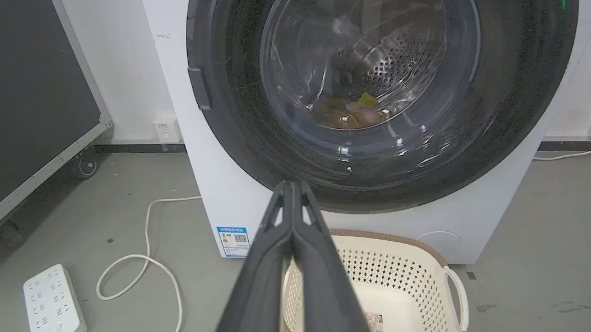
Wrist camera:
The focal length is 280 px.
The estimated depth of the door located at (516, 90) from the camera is 14.2 in.
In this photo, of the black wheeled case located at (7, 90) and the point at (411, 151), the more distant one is the black wheeled case located at (7, 90).
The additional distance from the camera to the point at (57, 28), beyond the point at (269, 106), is 17.1 in.
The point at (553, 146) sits 39.8 in from the camera.
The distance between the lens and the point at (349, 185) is 18.6 in.
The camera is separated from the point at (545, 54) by 12.9 in.
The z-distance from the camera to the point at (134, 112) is 44.3 in.
